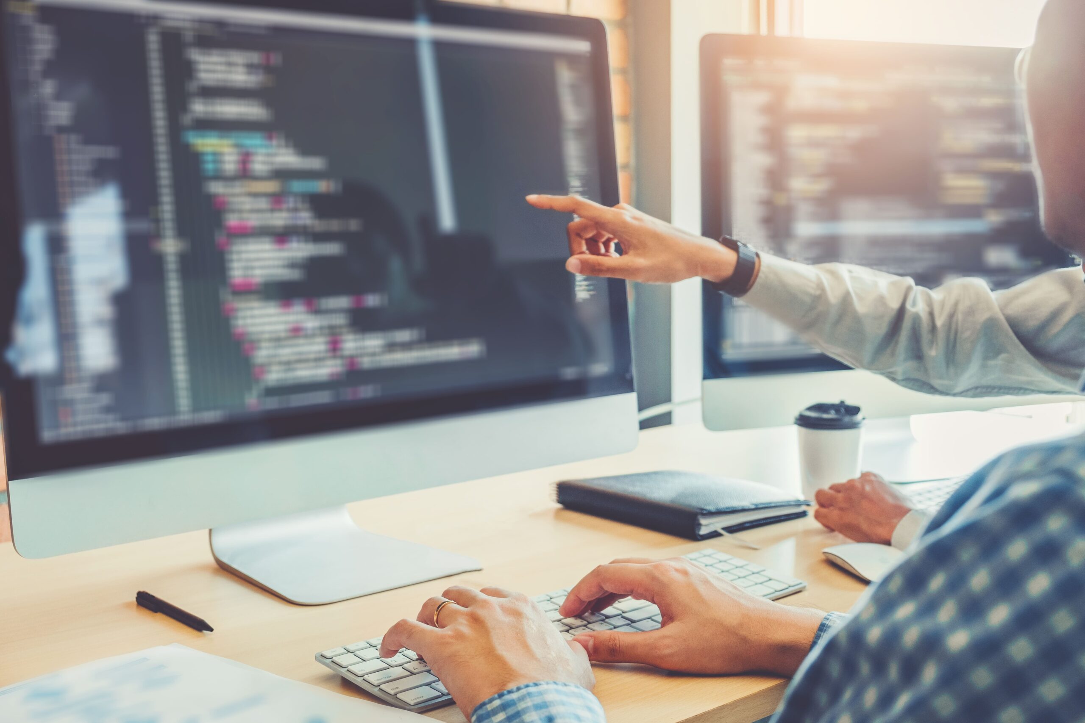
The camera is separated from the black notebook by 48.8 inches.
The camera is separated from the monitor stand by 45.5 inches.
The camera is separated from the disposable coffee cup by 52.4 inches.
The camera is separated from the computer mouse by 44.4 inches.
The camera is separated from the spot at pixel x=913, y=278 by 54.8 inches.
